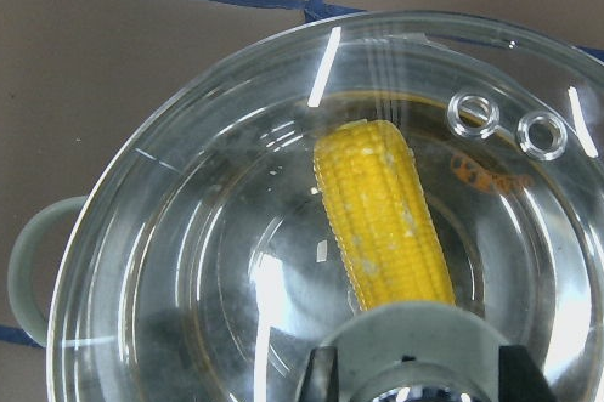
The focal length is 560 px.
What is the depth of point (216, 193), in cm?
24.1
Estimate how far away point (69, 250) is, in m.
0.189
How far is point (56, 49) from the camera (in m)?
0.365
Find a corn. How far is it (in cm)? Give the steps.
Position in the image: (363, 162)
Opposite edges: (335, 233), (425, 205)
Span in pixels = √((425 - 335)² + (233 - 205)²) = 94 px
Physical span ≈ 4.7 cm
Distance = focal length × physical span / span in pixels = 560 × 4.7 / 94 = 28.0 cm
